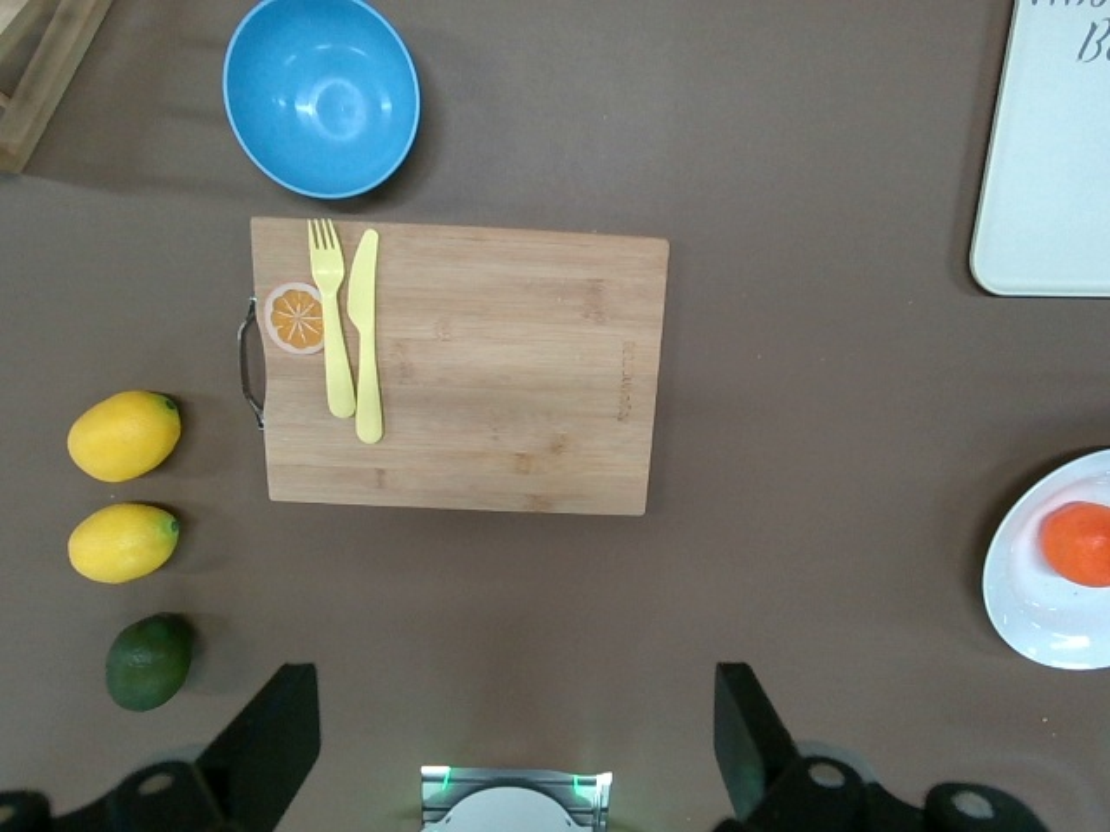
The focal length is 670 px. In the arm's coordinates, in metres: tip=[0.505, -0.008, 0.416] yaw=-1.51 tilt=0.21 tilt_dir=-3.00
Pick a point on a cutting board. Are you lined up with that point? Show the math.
Cutting board: pixel (517, 337)
Where the gripper would land: (539, 350)
Gap right in the image ≈ -0.017 m
Gap up in the image ≈ 0.012 m
Image right, in the arm's axes = (cos(yaw), sin(yaw)) = (cos(-1.51), sin(-1.51)) = (0.061, -0.998)
Image up, in the arm's axes = (-sin(yaw), cos(yaw)) = (0.998, 0.061)
Move = gap right × image right + gap up × image up = -0.017 × (0.061, -0.998) + 0.012 × (0.998, 0.061) = (0.011, 0.018) m
Goal = tip + move = (0.505, -0.008) + (0.011, 0.018) = (0.516, 0.010) m
Distance to move = √(0.011² + 0.018²) = 0.021 m
Lined up (within 0.02 m)? 0.021 ≥ 0.02, so no
